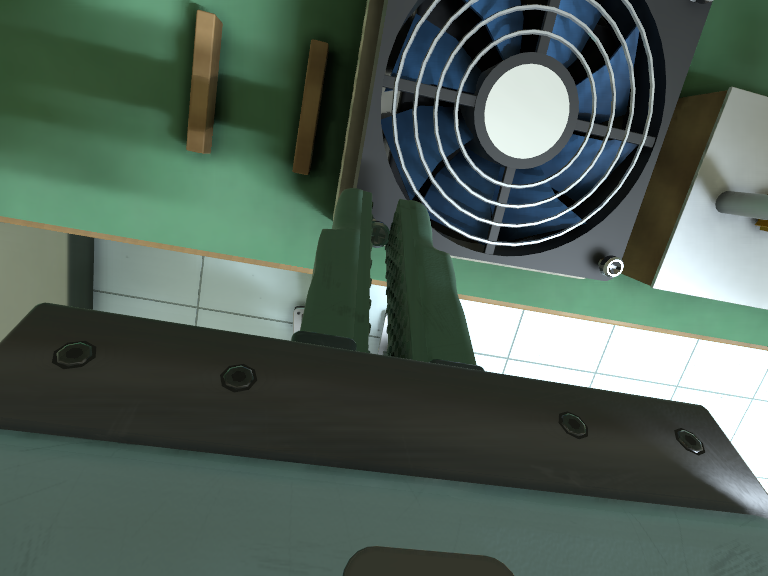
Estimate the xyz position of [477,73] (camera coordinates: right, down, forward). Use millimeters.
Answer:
(38, -88, 176)

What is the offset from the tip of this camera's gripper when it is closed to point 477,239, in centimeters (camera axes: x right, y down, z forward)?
(4.1, 0.4, 2.9)

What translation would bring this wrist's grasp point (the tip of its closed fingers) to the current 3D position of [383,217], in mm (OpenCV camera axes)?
(1, -4, 22)

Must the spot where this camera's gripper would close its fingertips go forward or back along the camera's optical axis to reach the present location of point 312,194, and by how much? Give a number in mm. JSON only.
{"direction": "forward", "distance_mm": 79}

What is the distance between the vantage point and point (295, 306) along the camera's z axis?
3.552ft

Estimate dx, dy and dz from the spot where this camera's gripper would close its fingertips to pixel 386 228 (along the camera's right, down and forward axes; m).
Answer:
(0.003, 0.003, -0.003)

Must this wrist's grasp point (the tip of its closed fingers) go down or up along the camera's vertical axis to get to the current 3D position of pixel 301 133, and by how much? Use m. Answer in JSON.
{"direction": "up", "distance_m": 0.051}

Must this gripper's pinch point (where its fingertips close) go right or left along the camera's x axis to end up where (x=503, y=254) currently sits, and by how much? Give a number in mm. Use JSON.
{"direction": "right", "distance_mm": 53}

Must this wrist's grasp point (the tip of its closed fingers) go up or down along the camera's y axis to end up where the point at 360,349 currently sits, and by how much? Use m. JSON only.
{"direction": "down", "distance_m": 0.036}

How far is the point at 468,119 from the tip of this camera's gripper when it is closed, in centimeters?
6.0

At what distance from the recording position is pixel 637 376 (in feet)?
4.141

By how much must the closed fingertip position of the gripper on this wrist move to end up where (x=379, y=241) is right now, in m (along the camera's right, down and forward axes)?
(0.000, 0.008, -0.002)

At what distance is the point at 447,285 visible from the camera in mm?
111

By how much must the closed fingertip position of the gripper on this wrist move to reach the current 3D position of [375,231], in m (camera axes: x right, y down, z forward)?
(-0.001, 0.004, -0.002)

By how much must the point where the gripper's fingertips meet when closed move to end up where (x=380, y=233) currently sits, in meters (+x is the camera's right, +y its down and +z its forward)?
(0.000, 0.005, -0.002)

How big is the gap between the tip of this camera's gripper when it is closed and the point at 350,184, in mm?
48

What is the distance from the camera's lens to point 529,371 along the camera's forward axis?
1.216 meters
